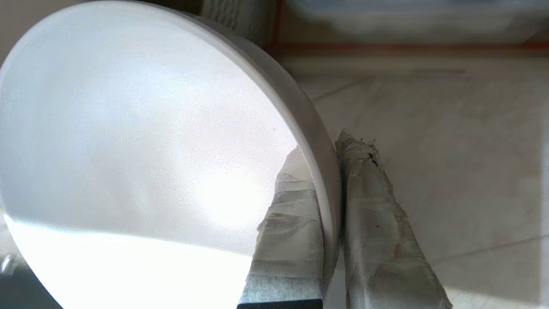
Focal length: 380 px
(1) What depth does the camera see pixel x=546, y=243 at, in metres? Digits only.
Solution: 0.554
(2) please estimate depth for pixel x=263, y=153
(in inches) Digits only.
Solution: 5.4
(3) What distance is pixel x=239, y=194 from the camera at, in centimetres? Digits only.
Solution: 14.5
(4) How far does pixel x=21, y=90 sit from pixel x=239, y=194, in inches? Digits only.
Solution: 3.0
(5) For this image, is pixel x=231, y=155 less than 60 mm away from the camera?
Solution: No
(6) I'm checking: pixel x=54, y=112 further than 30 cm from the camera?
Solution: No
